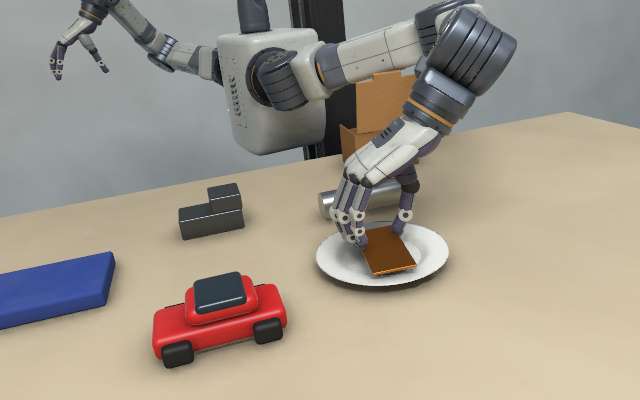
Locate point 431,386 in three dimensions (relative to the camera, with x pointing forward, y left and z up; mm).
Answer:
(405, -91, -153)

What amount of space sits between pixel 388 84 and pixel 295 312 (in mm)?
466

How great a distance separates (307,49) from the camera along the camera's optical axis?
0.945 metres

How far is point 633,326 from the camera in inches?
17.53

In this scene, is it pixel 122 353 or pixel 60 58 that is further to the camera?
pixel 60 58

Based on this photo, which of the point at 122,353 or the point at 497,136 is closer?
the point at 122,353

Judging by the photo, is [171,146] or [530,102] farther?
[530,102]

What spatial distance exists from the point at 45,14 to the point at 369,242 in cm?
207.8

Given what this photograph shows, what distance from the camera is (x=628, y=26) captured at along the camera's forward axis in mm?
2856

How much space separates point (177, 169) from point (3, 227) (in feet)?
5.272

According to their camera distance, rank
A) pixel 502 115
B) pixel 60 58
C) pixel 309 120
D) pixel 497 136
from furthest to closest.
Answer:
pixel 502 115, pixel 60 58, pixel 309 120, pixel 497 136

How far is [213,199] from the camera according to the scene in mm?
707

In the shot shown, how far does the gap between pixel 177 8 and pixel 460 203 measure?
6.203ft

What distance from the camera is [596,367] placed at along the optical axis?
0.404 meters

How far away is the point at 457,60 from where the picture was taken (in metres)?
0.493

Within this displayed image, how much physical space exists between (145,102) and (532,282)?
211.6cm

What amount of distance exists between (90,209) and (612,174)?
879 millimetres

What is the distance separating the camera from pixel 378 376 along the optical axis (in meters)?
0.422

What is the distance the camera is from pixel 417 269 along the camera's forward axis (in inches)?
21.68

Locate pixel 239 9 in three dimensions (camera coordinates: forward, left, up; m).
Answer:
(1.129, 0.184, 0.436)

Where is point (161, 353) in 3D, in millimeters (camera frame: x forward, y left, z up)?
(452, 145, -141)

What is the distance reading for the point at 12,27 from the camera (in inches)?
80.81

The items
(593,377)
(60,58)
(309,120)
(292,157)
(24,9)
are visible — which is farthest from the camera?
(292,157)
